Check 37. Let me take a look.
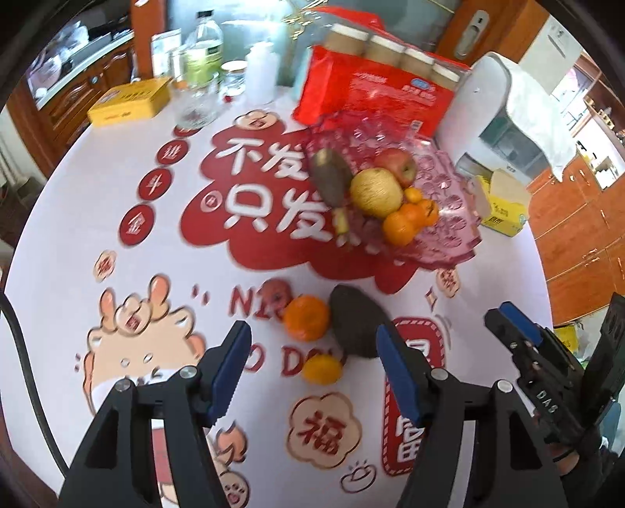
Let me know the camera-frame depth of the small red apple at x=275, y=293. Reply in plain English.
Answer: The small red apple at x=275, y=293 sits about 25.4 centimeters away.
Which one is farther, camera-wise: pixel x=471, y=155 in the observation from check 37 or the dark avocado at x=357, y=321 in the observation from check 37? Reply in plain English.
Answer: That's pixel x=471, y=155 in the observation from check 37.
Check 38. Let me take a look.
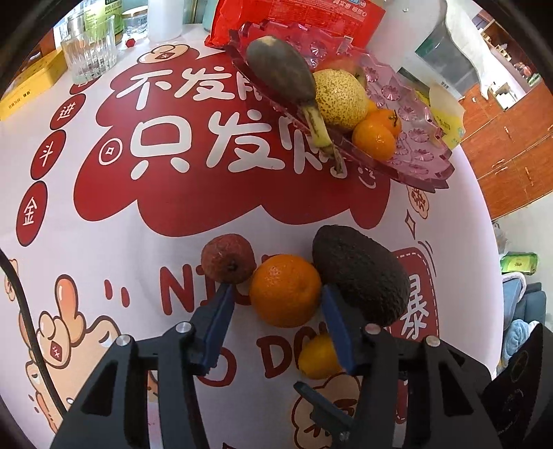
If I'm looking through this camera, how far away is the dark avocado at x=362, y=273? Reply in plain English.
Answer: 11.4 centimeters.
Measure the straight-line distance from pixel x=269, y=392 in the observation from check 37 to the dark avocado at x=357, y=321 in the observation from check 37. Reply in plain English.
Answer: About 11.3 centimeters, straight-line.
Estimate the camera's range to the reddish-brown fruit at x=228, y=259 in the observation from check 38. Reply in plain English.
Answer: About 11.6 centimeters.
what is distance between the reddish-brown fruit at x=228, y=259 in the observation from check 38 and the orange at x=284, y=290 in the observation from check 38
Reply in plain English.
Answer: Around 3.5 centimeters, point to point.
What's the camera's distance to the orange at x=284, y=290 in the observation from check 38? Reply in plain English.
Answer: I'd say 11.0 centimeters.
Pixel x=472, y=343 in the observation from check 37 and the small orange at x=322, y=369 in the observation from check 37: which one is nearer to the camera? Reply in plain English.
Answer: That's the small orange at x=322, y=369 in the observation from check 37.
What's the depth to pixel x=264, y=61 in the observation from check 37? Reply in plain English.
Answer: Maybe 29.9 centimeters.
